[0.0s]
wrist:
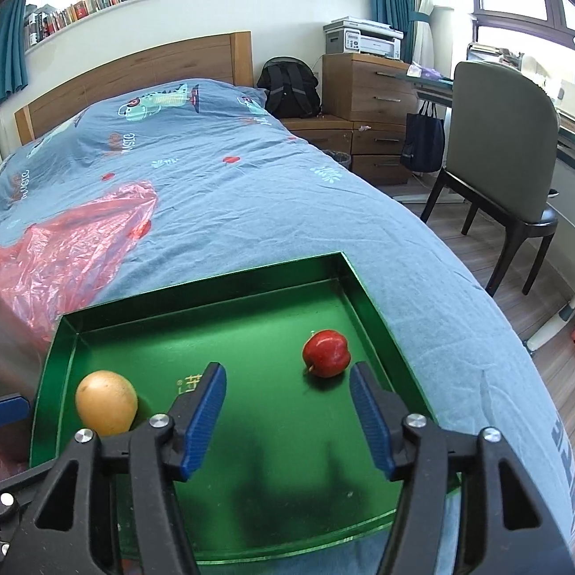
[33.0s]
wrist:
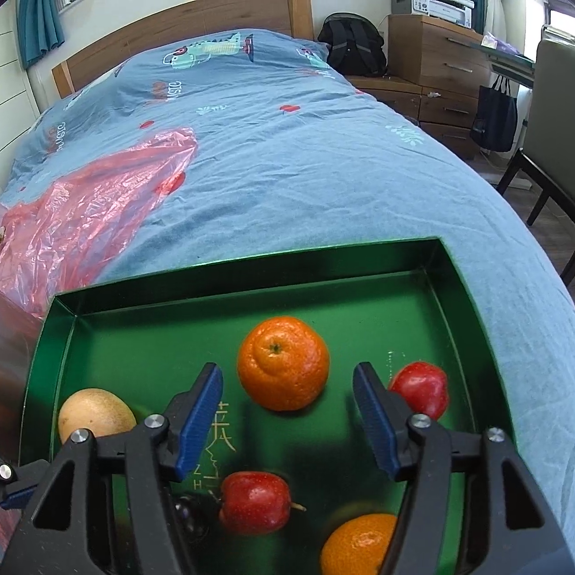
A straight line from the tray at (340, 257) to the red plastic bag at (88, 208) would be 33.5 cm long.
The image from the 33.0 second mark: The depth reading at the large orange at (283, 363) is 11.2 cm.
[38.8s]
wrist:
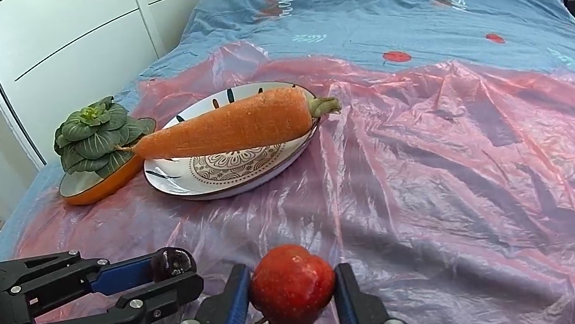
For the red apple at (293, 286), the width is 3.1 cm.
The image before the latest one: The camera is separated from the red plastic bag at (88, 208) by 28.0 cm.
